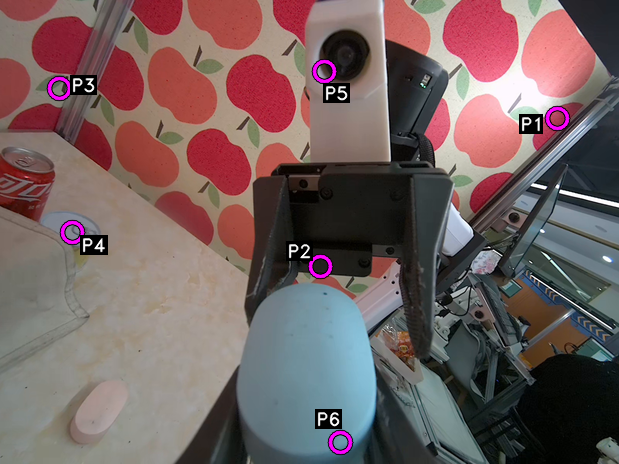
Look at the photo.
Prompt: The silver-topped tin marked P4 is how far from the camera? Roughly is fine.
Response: Maybe 396 millimetres.

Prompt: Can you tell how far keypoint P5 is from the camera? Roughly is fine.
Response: Somewhere near 134 millimetres.

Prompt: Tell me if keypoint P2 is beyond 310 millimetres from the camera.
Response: No

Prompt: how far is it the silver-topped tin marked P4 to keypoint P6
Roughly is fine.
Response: 505 millimetres

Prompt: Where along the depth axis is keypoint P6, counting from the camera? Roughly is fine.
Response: Looks like 62 millimetres.

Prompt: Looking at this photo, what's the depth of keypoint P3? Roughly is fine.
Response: I'd say 618 millimetres.

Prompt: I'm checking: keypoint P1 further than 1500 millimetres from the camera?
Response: No

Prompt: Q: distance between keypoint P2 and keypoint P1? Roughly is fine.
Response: Best guess: 832 millimetres.

